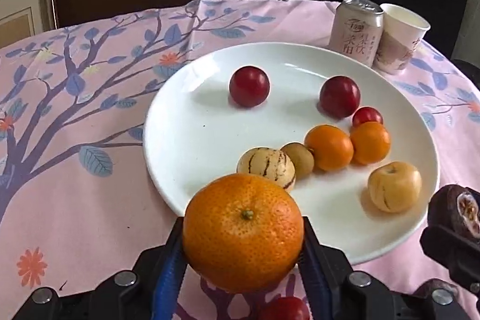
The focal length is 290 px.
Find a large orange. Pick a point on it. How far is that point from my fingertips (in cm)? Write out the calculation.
Where the fingertips would meet: at (240, 229), depth ≈ 13.1 cm
Large orange: at (244, 231), depth ≈ 9.0 cm
Forward = object depth − fingertip depth = 9.0 − 13.1 = -4.1 cm
Right of the fingertips ≈ 0.1 cm
Down from the fingertips ≈ -1.0 cm
Total distance = √(forward² + right² + down²) = √((-4.1)² + 0.1² + (-1.0)²) = 4.2 cm
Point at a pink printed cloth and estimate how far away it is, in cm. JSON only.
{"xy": [30, 189], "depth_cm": 21.0}
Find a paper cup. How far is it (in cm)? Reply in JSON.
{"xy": [406, 27], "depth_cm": 28.7}
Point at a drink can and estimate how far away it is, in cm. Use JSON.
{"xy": [357, 23], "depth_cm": 29.4}
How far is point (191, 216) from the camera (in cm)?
9.8
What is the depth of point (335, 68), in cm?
30.8
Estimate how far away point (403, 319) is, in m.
0.062
